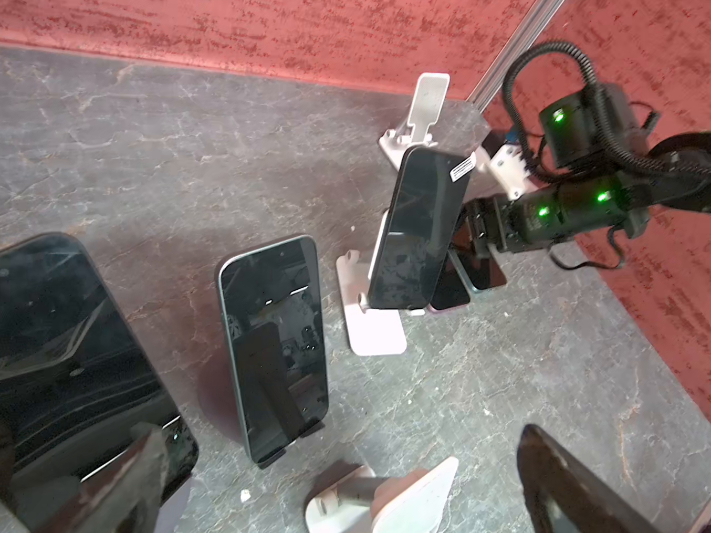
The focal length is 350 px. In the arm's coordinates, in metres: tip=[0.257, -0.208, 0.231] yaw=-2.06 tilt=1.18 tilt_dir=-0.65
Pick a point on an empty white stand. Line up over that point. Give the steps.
Empty white stand: at (388, 511)
Spot straight below the gripper: (227, 511)
Gap right in the image ≈ 0.065 m
Gap up in the image ≈ -0.006 m
Image right, in the arm's axes = (cos(yaw), sin(yaw)) = (cos(-2.06), sin(-2.06)) = (-0.470, -0.883)
Image up, in the arm's axes = (-sin(yaw), cos(yaw)) = (0.883, -0.470)
Move = gap right × image right + gap up × image up = 0.065 × (-0.470, -0.883) + (-0.006) × (0.883, -0.470) = (-0.036, -0.055) m
Goal = tip + move = (0.257, -0.208) + (-0.036, -0.055) = (0.221, -0.263) m
Distance to move = √((-0.036)² + (-0.055)²) = 0.066 m
Lined up already (within 0.02 m)? 0.066 ≥ 0.02, so no
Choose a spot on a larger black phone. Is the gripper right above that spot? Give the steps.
Larger black phone: at (6, 346)
Spot straight below the gripper: (227, 511)
Gap right in the image ≈ -0.116 m
Gap up in the image ≈ 0.039 m
Image right, in the arm's axes = (cos(yaw), sin(yaw)) = (cos(-2.06), sin(-2.06)) = (-0.470, -0.883)
Image up, in the arm's axes = (-sin(yaw), cos(yaw)) = (0.883, -0.470)
Move = gap right × image right + gap up × image up = -0.116 × (-0.470, -0.883) + 0.039 × (0.883, -0.470) = (0.089, 0.084) m
Goal = tip + move = (0.257, -0.208) + (0.089, 0.084) = (0.346, -0.124) m
Distance to move = √(0.089² + 0.084²) = 0.122 m
Lined up (within 0.02 m)? 0.122 ≥ 0.02, so no
